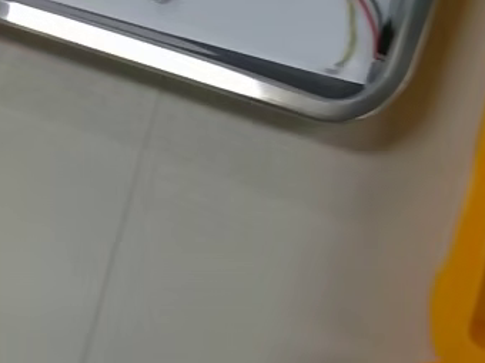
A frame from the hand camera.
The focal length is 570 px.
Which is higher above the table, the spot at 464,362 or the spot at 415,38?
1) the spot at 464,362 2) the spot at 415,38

1

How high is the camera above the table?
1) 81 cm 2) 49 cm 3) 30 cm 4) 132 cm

3

